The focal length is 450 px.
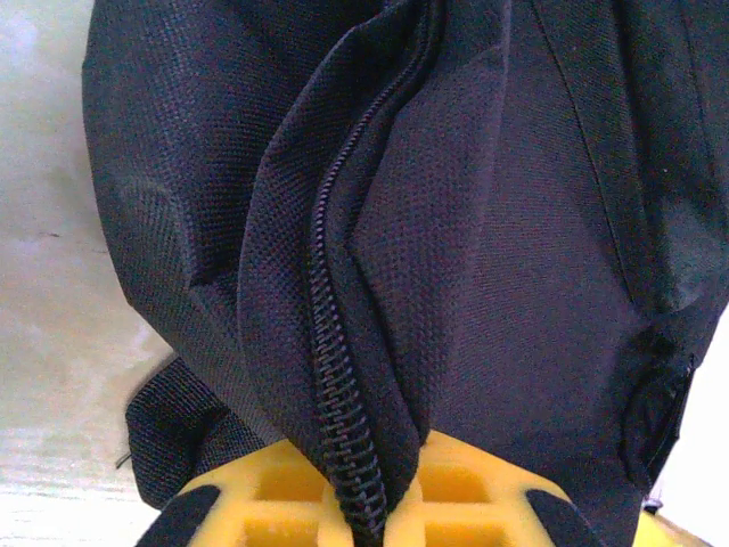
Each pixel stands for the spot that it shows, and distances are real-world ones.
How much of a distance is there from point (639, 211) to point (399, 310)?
191 mm

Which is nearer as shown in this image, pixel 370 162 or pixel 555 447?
pixel 370 162

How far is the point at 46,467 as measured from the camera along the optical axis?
0.390 ft

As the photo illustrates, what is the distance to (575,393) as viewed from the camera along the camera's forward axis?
210 millimetres

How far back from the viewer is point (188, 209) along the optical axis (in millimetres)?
85

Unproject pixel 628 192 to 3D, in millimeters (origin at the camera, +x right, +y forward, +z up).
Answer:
(122, 206, 38)

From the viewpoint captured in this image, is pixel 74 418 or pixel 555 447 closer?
pixel 74 418

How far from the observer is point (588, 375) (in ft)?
0.707

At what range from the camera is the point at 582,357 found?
0.210m

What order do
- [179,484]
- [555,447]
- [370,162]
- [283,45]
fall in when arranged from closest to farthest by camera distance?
[370,162], [283,45], [179,484], [555,447]

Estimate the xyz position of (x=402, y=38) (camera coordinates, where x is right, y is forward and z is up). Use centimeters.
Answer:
(0.8, 9.4, 5.0)

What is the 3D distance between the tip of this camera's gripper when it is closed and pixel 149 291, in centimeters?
5.6

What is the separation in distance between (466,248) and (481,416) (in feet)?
0.367

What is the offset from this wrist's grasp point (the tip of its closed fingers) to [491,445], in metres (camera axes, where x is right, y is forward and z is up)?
(0.049, 0.080, -0.038)

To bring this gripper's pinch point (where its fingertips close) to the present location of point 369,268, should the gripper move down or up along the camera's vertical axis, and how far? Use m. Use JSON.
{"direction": "up", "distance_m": 0.031}

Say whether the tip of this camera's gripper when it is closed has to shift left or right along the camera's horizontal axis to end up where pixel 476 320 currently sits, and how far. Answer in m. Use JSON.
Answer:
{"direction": "right", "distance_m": 0.039}

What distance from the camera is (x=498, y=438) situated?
0.178 m

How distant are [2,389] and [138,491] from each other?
4.7cm

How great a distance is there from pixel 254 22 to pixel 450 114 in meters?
0.053

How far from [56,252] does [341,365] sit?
0.296ft

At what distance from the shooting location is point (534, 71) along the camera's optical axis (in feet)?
0.544

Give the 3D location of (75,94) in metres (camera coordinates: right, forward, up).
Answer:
(-0.073, 0.112, 0.045)

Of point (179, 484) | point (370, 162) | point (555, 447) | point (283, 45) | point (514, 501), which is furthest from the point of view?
point (555, 447)

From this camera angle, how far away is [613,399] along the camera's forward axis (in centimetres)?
23.3

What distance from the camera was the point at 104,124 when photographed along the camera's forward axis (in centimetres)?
9.2

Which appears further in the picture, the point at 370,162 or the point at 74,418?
the point at 74,418
